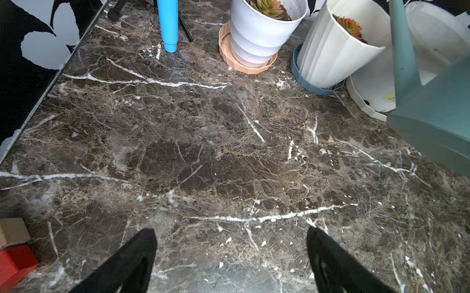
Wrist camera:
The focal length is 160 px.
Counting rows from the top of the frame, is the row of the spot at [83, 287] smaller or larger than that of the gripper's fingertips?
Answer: Larger.
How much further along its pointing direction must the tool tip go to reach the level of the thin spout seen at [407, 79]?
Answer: 15.4 centimetres.
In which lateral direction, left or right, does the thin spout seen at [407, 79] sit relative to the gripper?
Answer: Right.
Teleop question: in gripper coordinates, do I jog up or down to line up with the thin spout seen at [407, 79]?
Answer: Up.
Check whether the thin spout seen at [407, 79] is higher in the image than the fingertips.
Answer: Yes.
